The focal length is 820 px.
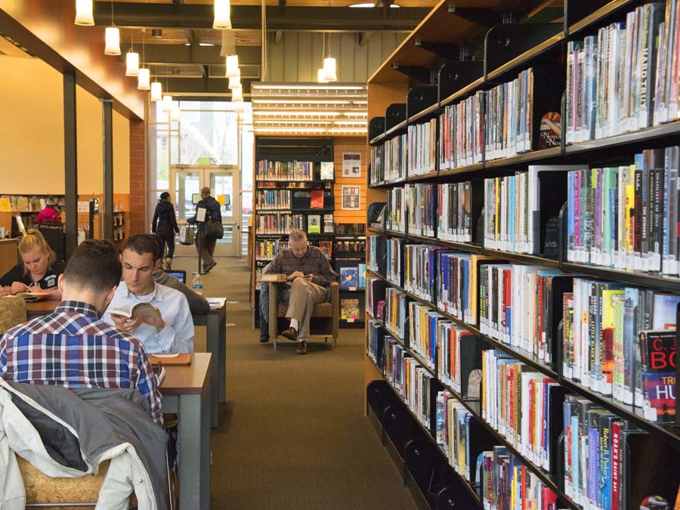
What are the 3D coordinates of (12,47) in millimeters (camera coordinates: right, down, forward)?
(-6218, -3944, 15498)

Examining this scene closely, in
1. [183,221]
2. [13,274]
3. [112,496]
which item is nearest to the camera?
[112,496]

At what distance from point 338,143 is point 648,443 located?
943 centimetres

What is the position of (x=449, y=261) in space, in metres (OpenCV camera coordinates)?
(0.51, 0.03, 3.81)

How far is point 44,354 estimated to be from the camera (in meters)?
2.56

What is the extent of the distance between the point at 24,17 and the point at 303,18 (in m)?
3.53

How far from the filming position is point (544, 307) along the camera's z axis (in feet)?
8.63

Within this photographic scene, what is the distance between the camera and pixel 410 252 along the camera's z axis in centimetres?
476

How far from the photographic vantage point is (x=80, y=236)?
1584 centimetres

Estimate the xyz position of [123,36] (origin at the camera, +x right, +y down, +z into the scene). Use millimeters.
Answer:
(-3917, -3951, 14778)

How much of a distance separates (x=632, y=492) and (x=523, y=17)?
257 centimetres

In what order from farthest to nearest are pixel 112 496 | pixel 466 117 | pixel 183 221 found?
1. pixel 183 221
2. pixel 466 117
3. pixel 112 496

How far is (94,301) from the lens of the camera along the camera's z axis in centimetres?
279

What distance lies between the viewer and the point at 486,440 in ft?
11.4

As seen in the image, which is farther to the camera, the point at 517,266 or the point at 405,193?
the point at 405,193

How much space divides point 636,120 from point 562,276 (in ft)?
2.16

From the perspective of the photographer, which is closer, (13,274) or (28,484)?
(28,484)

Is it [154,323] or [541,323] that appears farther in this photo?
[154,323]

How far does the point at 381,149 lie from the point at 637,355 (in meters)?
3.91

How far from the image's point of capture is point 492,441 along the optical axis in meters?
3.46

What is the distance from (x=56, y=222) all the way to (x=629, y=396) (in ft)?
45.9

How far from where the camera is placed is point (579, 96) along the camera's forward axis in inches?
92.2

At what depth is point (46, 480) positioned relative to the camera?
2.39 meters
